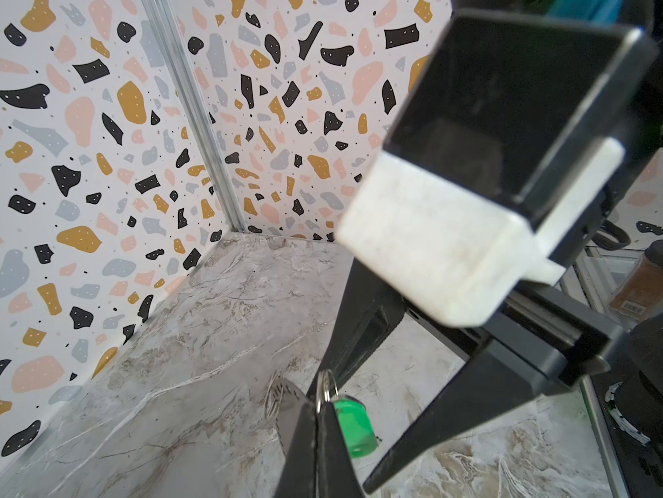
| the spot at [296, 226]/the spot at [598, 423] farther from lens | The spot at [296, 226] |
| sensor-to-spot at [243, 436] distance | 36.3 centimeters |
| camera depth of the spot at [350, 89] | 53.2 centimeters |
| distant one of the spot at [352, 478], the spot at [153, 452] | The spot at [153, 452] |
| the spot at [153, 452] to the spot at [350, 89] straight line | 63.0 centimeters |
| measured distance the spot at [352, 478] to the spot at [296, 226] | 71.4 centimeters |
| the spot at [88, 443] camera depth | 36.9 centimeters |
